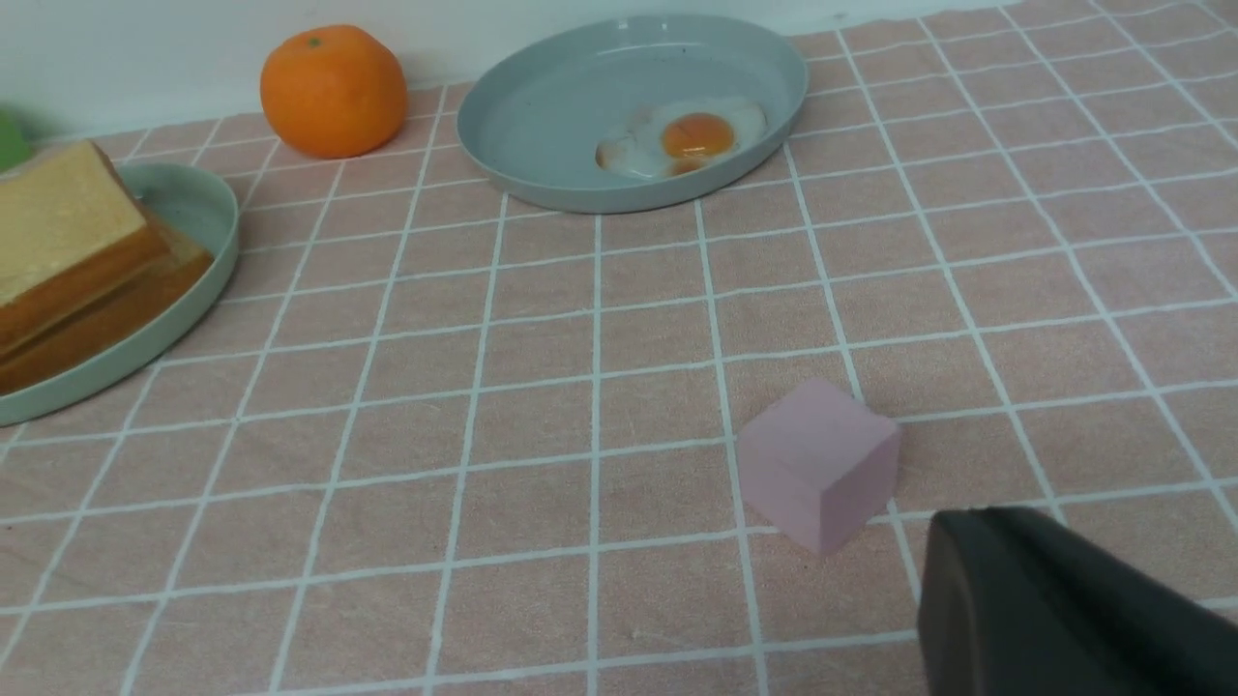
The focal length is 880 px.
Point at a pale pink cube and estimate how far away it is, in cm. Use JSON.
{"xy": [816, 462], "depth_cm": 25.1}
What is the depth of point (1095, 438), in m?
0.286
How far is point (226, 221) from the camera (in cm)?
44.2
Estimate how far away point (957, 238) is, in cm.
37.0
